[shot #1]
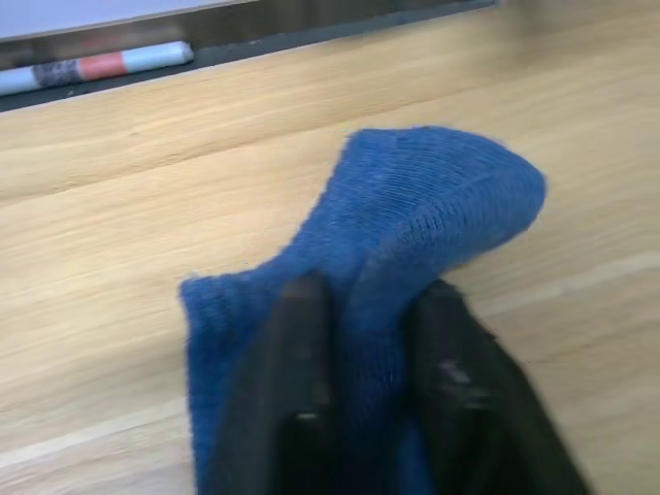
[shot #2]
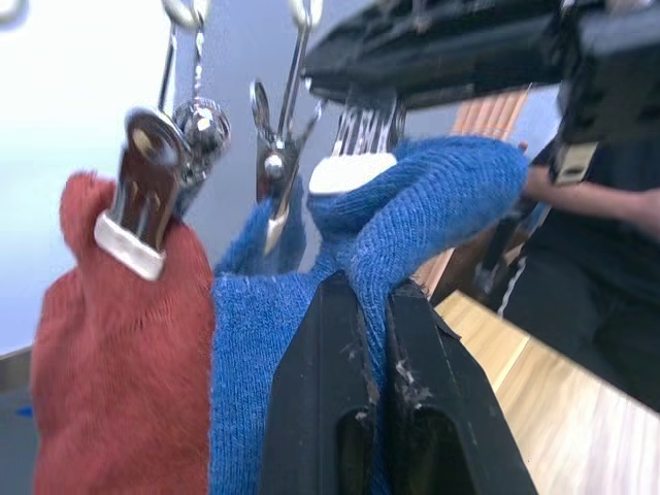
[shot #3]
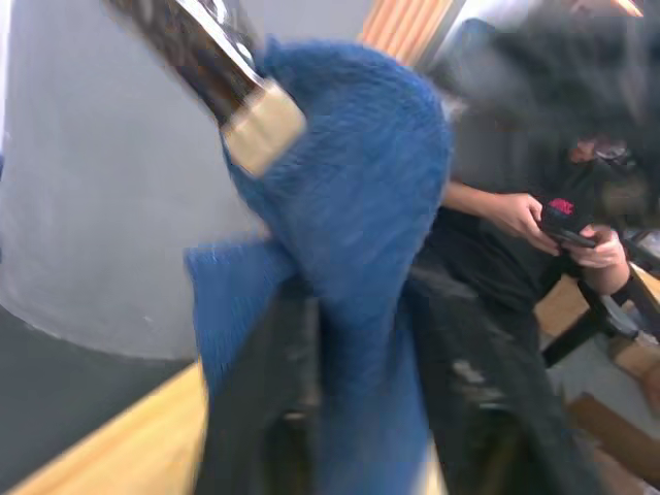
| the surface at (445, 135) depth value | 75mm |
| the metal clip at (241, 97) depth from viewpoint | 83mm |
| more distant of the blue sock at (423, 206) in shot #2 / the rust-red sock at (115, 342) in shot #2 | the rust-red sock |
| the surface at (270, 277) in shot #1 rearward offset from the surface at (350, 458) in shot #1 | 23mm |
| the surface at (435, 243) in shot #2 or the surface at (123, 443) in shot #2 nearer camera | the surface at (435, 243) in shot #2 |
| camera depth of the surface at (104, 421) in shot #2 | 112mm |
